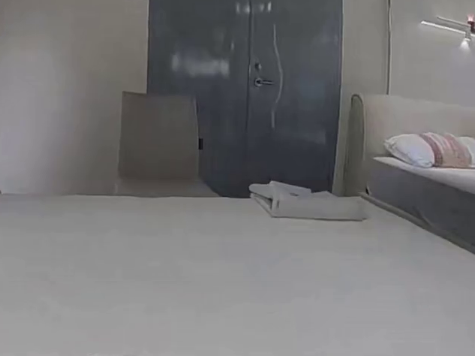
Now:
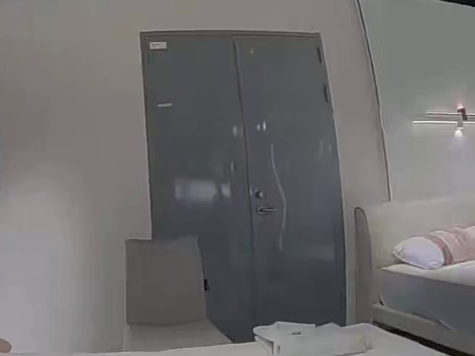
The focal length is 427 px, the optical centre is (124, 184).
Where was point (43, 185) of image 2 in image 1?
[38, 37]
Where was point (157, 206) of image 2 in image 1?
[154, 64]
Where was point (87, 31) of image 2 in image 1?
out of view
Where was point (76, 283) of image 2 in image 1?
[67, 139]
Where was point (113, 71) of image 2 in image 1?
out of view
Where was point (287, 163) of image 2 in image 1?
[290, 39]
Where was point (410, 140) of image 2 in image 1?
[415, 39]
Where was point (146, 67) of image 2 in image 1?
out of view
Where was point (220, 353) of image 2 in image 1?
[213, 207]
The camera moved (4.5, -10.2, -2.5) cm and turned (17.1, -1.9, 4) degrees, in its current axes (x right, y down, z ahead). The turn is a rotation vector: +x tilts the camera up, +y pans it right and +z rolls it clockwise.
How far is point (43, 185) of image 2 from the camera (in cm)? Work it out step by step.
In image 1: (38, 37)
Lens distortion: too large to triangulate
Depth by eye ~ 290.5 cm
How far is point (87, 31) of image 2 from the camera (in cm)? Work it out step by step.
In image 1: out of view, so can't triangulate
Depth by eye ~ 305.3 cm
